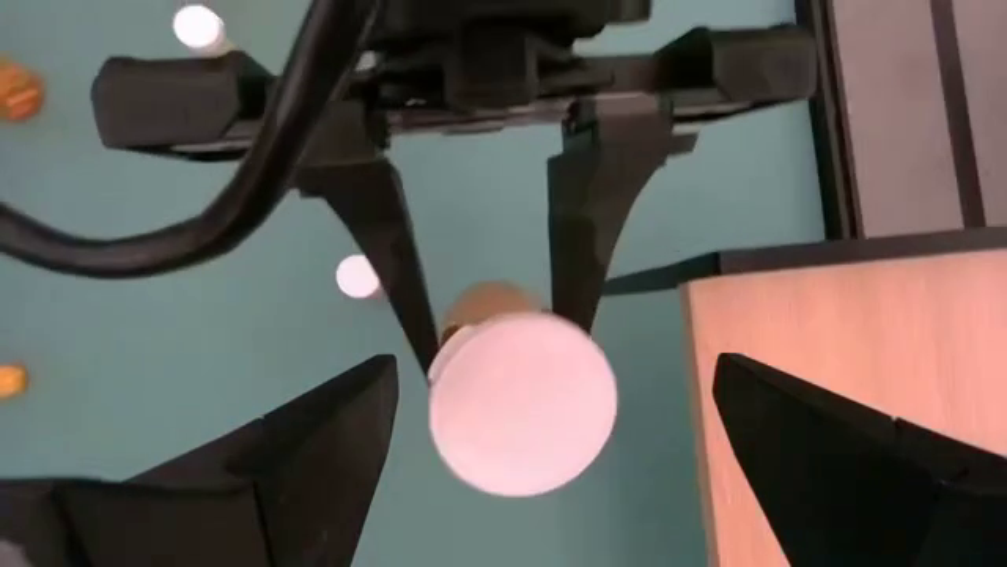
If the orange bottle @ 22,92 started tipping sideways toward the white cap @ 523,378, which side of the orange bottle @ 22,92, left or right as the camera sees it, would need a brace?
right
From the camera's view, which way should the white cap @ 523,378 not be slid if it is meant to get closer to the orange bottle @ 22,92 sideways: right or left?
right
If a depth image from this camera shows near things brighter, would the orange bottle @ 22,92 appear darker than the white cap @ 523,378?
yes
